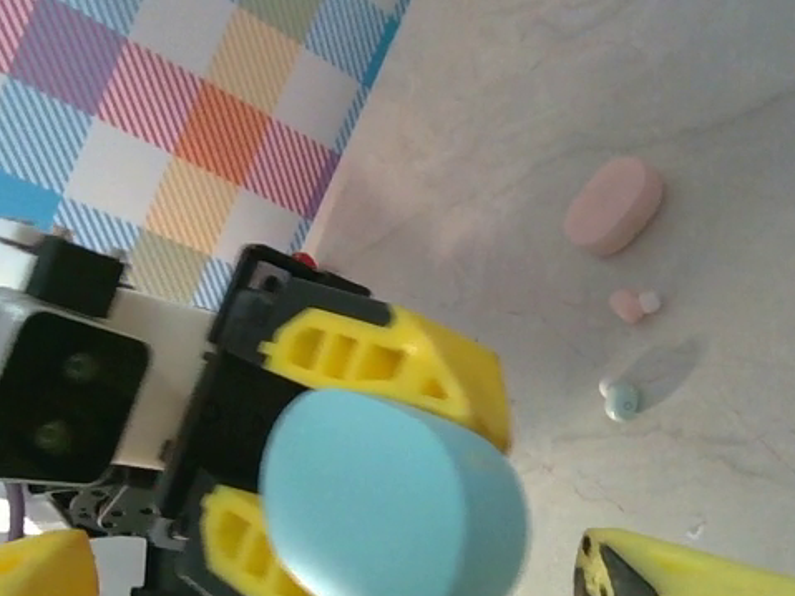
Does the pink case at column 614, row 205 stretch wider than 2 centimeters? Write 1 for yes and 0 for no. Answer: 1
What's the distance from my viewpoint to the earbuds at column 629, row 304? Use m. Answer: About 0.364 meters from the camera.
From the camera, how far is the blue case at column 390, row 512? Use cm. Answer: Estimated at 11.7 centimeters.
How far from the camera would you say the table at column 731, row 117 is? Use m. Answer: About 0.362 meters from the camera.
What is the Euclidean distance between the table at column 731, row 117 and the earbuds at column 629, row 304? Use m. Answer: I'd say 0.119 meters.
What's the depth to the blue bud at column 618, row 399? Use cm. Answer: It's roughly 35.0 centimeters from the lens.
